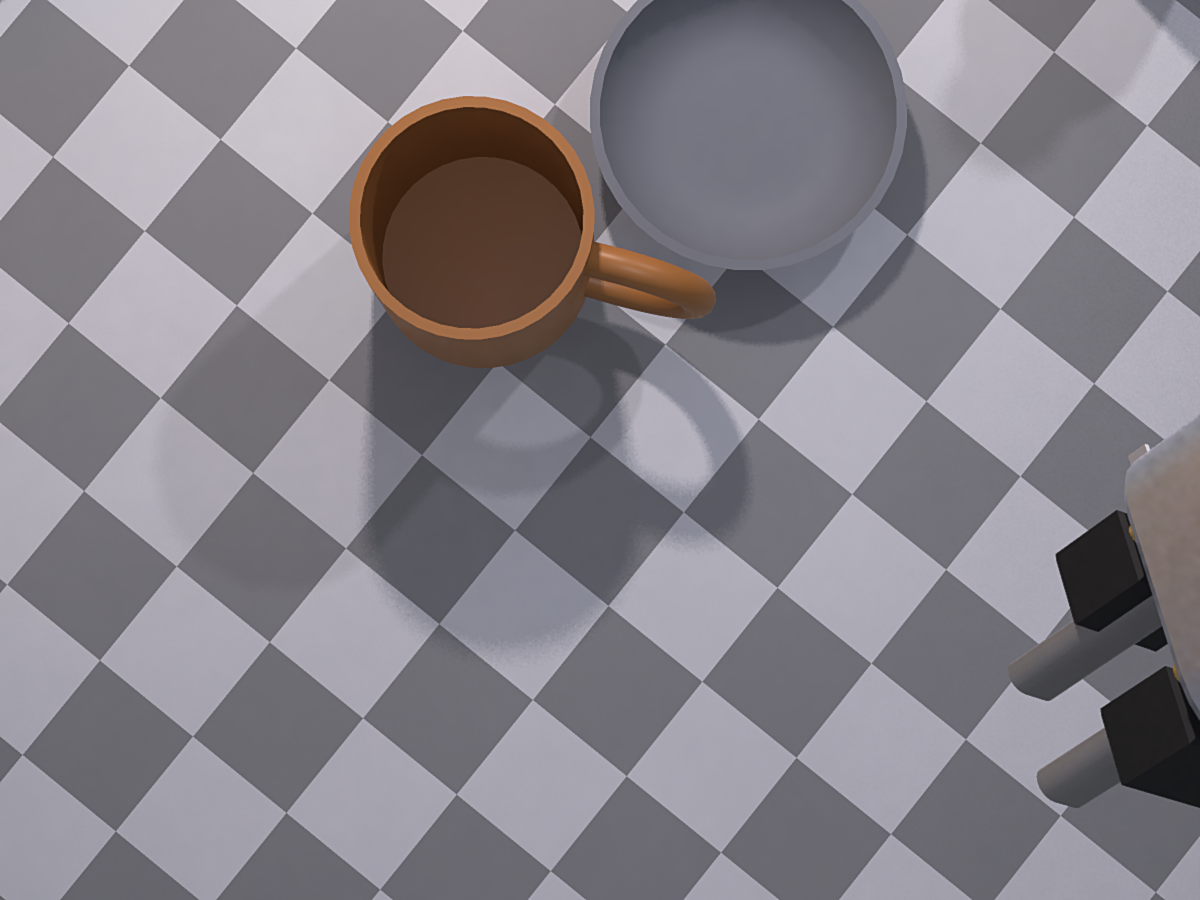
What is the distance between the camera and the mug @ (494, 236)? Reply in plain English.
=> The camera is separated from the mug @ (494, 236) by 725mm.
How far is the bowl @ (748, 125) from where the picture was taken? Reply in plain English.
=> From where the picture was taken, the bowl @ (748, 125) is about 728mm away.
Using depth, how far is the point at (499, 223) from the bowl @ (748, 125)? Reply in plain English.
=> The bowl @ (748, 125) lies at a distance from the point at (499, 223) of about 80mm.
What's the z-distance of the point at (391, 790) from the camera? Reply in plain English.
=> Judging by eye, the point at (391, 790) is 718mm from the camera.
Judging from the image, how far is the mug @ (494, 236) from the point at (992, 49)? Reply in plain English.
=> Measured in 3D, the distance from the mug @ (494, 236) to the point at (992, 49) is 160mm.
Tell me the distance from the viewpoint to the point at (992, 49). Reply in plain English.
=> In this image, the depth of the point at (992, 49) is roughly 734mm.
Measure the straight-line distance from the point at (315, 264) to the point at (785, 133). Reply in plain English.
=> The Euclidean distance from the point at (315, 264) to the point at (785, 133) measures 146mm.
